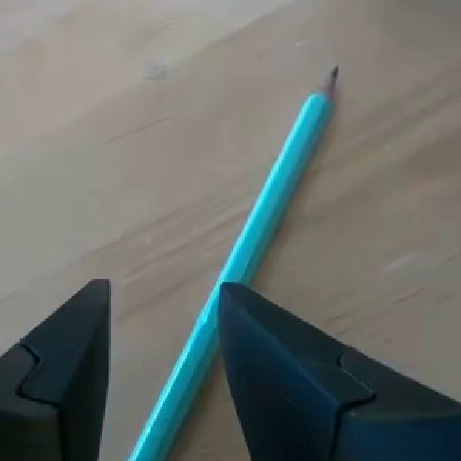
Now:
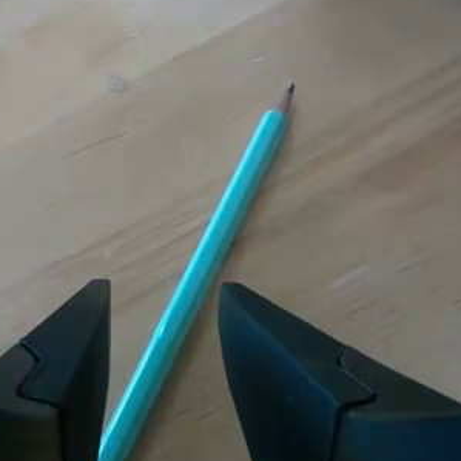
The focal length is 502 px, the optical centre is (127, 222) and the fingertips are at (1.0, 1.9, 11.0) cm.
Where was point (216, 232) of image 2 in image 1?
[259, 218]
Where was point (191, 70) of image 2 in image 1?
[231, 55]
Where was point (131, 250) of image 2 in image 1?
[172, 237]
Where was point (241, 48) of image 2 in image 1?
[282, 32]
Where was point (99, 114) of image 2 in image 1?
[136, 102]
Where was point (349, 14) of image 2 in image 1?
out of view
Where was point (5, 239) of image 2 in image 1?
[43, 228]
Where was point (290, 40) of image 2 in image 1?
[333, 23]
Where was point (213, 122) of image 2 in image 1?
[254, 108]
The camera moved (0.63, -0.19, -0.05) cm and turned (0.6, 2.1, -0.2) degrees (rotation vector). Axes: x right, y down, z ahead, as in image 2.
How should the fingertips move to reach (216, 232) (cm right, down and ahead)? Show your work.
In image 1: (259, 218)
Lens distortion: small
With the camera's turn undone = (259, 218) rotated by (-0.6, -2.1, 0.2) degrees = (240, 224)
Disparity in x = 240 - 216 = 24 px
Pixels from centre = 240 - 127 = 113 px
Depth = (focal length × move right - pixels from centre × move ahead) / disparity = (502 × 0.63 - 113 × (-0.05)) / 24 = (316.26 - (-5.65)) / 24 = 321.91 / 24 = 13.4 cm
Right of the camera = (x - centre x) × depth / focal length = (216 - 127) × 13.4 / 502 = 2.4 cm
Down from the camera = (y - centre y) × depth / focal length = (232 - 222) × 13.4 / 502 = 0.3 cm
From the fingertips = (right, down, depth) - fingertips = (2.4, 0.3, 13.4) - (1.0, 1.9, 11.0) = (1.4, -1.6, 2.4) cm
Between the fingers? no
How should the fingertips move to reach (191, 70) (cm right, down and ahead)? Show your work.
In image 1: (231, 55)
Lens distortion: small
With the camera's turn undone = (231, 55) rotated by (-0.6, -2.1, 0.2) degrees = (212, 62)
Disparity in x = 212 - 191 = 21 px
Pixels from centre = 212 - 127 = 85 px
Depth = (focal length × move right - pixels from centre × move ahead) / disparity = (502 × 0.63 - 85 × (-0.05)) / 21 = (316.26 - (-4.25)) / 21 = 320.51 / 21 = 15.3 cm
Right of the camera = (x - centre x) × depth / focal length = (191 - 127) × 15.3 / 502 = 2.0 cm
Down from the camera = (y - centre y) × depth / focal length = (70 - 222) × 15.3 / 502 = -4.6 cm
From the fingertips = (right, down, depth) - fingertips = (2.0, -4.6, 15.3) - (1.0, 1.9, 11.0) = (1.0, -6.5, 4.3) cm
Between the fingers? no
